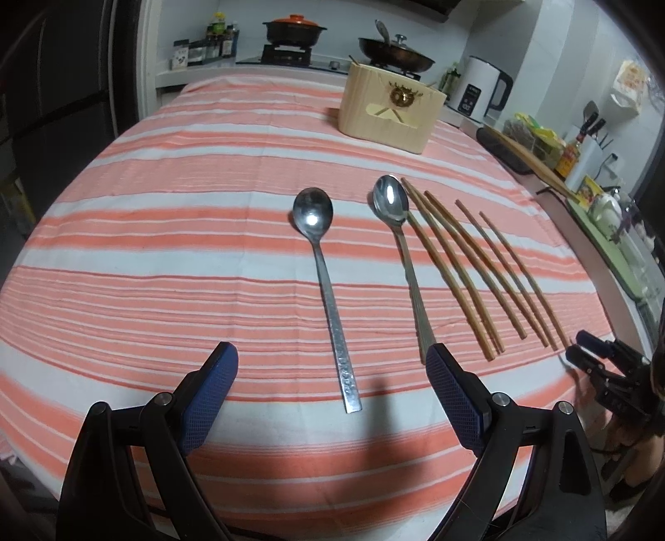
### What's the distance to the spot at pixel <318, 199> from the camera position?
20.9 cm

### What's the distance to the spot at pixel <231, 90> from the camera position?
48.9 cm

### What's the distance to the spot at pixel <352, 143> from the camera position?
36.6 cm

### What's the distance to the spot at pixel <127, 216> from the camera position?
18.3 cm

